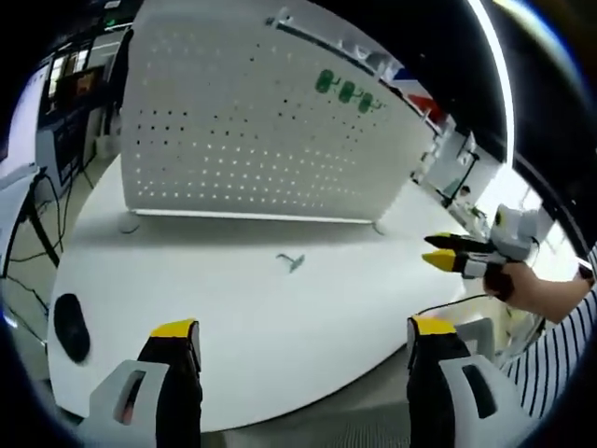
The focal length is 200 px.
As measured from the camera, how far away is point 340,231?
1.748ft

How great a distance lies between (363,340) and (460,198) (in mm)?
4314

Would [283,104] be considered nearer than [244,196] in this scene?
Yes

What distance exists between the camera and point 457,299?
0.51 metres

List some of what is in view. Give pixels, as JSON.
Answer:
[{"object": "dark mouse", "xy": [71, 328]}]

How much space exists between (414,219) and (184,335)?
1024mm

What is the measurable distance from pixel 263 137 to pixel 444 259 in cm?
34.4

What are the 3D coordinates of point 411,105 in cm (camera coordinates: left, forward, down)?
(-180.7, 241.0, -200.0)

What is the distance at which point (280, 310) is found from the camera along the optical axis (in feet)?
0.96

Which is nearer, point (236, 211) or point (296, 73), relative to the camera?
point (296, 73)

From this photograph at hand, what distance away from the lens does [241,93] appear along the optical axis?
0.24 metres

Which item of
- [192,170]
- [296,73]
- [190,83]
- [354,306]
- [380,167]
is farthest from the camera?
[380,167]

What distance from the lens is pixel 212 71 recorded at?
198mm

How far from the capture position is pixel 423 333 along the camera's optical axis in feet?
0.25

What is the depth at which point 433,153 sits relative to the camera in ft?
12.39

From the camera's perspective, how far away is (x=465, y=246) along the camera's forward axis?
0.24m

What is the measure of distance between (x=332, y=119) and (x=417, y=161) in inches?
13.54

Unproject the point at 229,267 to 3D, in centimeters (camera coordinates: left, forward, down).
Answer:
(12.3, 31.8, 6.6)
